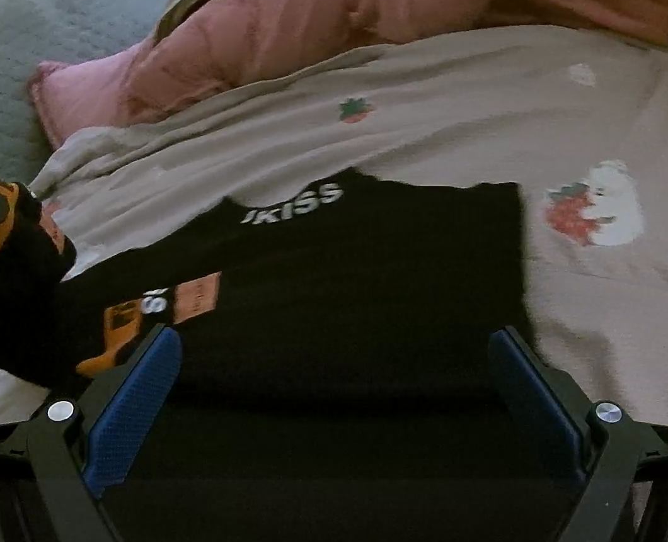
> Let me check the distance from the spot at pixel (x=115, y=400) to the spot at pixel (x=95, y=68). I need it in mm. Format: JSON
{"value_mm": 969}
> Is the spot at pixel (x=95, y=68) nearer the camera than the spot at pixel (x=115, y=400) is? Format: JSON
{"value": false}
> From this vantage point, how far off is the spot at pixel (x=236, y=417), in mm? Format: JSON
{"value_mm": 212}
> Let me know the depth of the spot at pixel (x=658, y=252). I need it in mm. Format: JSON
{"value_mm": 196}
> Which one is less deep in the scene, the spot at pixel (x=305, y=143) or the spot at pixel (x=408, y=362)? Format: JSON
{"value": "spot at pixel (x=408, y=362)"}
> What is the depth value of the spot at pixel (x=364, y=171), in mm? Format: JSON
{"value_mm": 354}
